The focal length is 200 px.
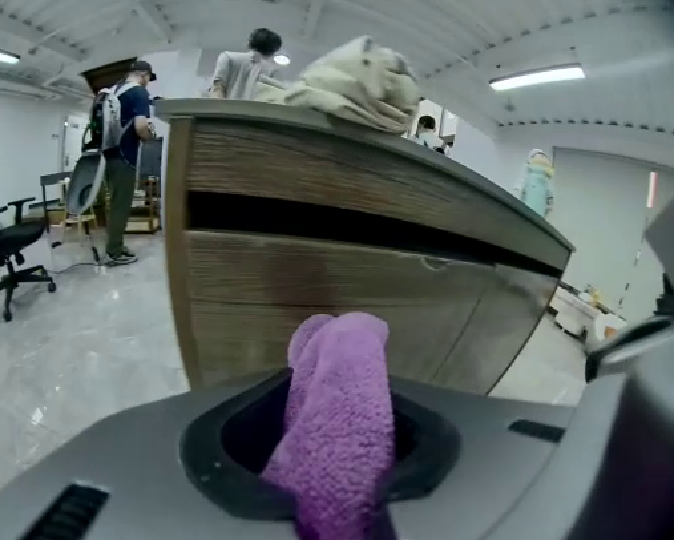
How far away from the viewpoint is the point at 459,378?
0.38m

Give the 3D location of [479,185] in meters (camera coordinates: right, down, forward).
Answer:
(0.150, -0.087, 0.183)

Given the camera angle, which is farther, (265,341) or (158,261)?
(158,261)

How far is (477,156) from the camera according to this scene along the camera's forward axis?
3469 millimetres

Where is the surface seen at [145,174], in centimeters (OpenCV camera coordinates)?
(-242.8, -126.7, 176.4)

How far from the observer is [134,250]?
137.1cm

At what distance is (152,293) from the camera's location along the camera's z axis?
3.096ft

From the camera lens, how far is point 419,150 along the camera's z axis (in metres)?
0.15

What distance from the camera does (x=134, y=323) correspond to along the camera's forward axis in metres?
0.70

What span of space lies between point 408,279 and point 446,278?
57mm

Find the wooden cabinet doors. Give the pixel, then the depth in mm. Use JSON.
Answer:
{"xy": [281, 299], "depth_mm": 171}

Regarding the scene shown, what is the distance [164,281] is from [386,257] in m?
1.54

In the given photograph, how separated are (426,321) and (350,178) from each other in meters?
0.20

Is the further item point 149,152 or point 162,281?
point 149,152

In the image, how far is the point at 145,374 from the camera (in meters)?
0.52

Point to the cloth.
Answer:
(338,424)

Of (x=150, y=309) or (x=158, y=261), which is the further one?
(x=158, y=261)

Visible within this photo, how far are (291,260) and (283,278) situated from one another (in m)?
0.02

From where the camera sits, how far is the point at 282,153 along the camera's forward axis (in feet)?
0.41
